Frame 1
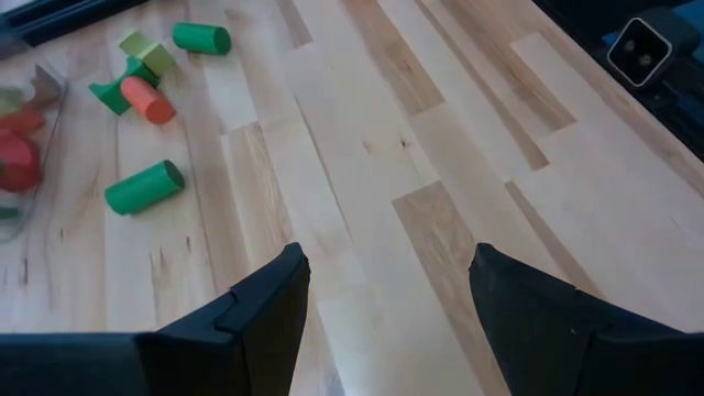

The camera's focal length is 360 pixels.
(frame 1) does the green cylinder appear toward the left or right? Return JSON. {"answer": "left"}
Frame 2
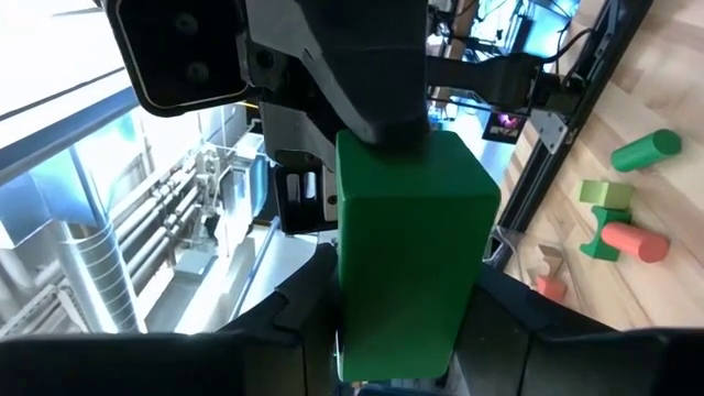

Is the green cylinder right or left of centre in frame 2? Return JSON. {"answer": "right"}
